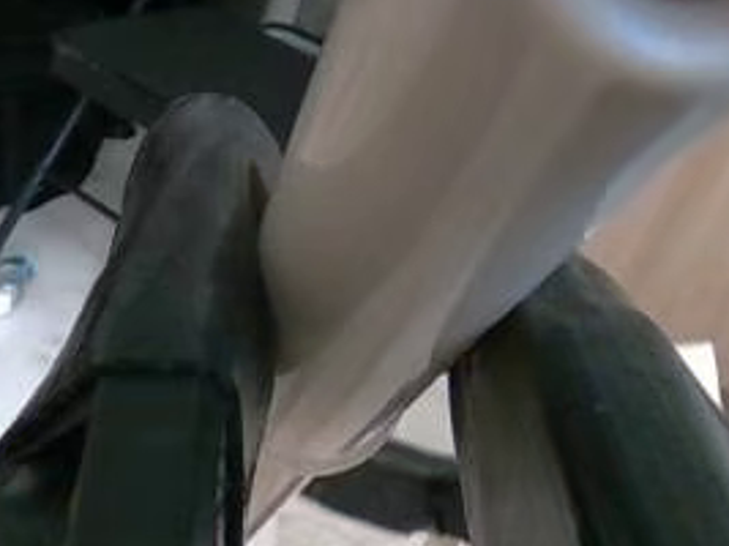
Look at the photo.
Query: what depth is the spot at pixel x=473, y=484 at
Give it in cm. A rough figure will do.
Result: 8 cm
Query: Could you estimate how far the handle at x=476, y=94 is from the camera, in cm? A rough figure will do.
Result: 7 cm
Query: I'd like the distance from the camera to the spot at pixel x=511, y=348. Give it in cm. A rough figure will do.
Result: 8 cm
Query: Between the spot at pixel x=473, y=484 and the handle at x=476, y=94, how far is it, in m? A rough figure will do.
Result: 0.03 m
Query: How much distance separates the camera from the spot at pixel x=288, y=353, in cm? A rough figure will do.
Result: 9 cm
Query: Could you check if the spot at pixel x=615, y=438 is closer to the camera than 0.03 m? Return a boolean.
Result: False
